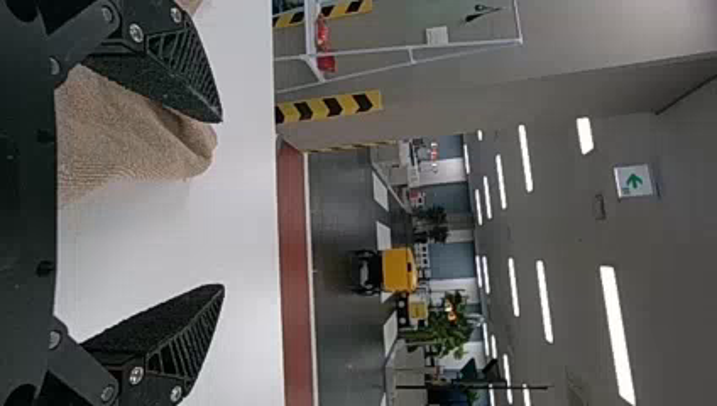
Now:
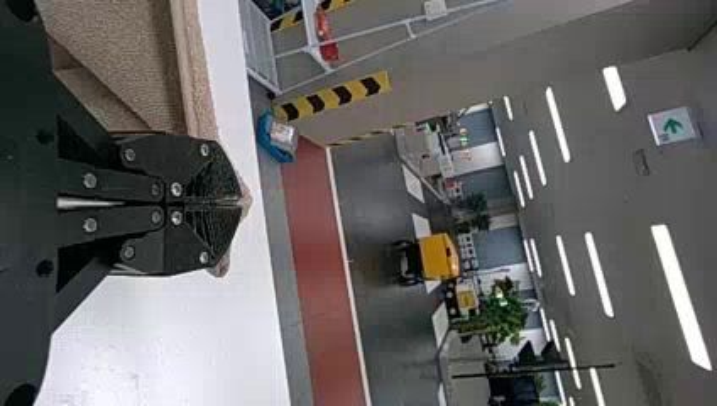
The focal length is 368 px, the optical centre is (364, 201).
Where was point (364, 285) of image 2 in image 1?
[324, 291]
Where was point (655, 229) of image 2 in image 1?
[603, 269]
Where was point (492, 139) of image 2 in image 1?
[459, 155]
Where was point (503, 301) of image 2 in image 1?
[451, 316]
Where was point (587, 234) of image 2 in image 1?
[539, 262]
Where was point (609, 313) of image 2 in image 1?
[549, 339]
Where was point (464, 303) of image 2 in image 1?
[414, 314]
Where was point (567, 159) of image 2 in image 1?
[529, 190]
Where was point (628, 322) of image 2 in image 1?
[565, 349]
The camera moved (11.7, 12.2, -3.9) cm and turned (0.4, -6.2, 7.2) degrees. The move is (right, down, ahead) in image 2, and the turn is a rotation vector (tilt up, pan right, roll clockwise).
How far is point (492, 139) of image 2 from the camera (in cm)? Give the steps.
In image 1: (459, 155)
Lens distortion: small
Without the rotation = (459, 155) rotated by (-0.4, 6.2, -7.2) degrees = (496, 142)
Disparity in x = 496 - 492 = 4 px, too small to triangulate
Depth ~ 1198.9 cm
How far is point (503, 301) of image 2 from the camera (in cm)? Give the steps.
In image 1: (451, 316)
Lens distortion: small
Without the rotation = (451, 316) rotated by (-0.4, 6.2, -7.2) degrees = (509, 308)
Disparity in y = 308 - 301 = 7 px, too small to triangulate
Depth ~ 857.5 cm
